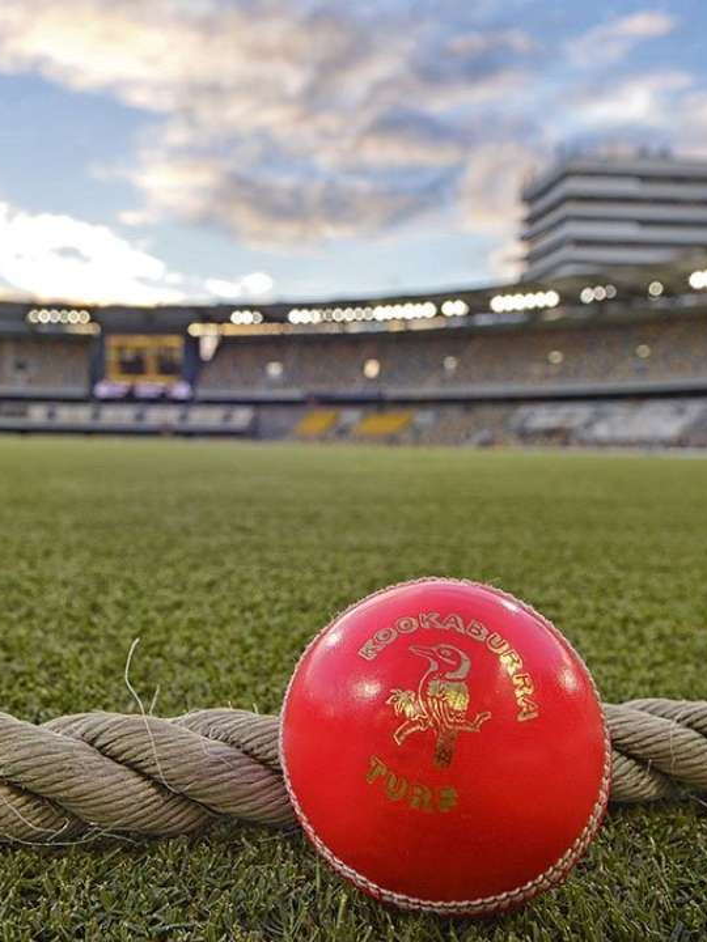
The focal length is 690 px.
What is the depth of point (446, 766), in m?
0.140
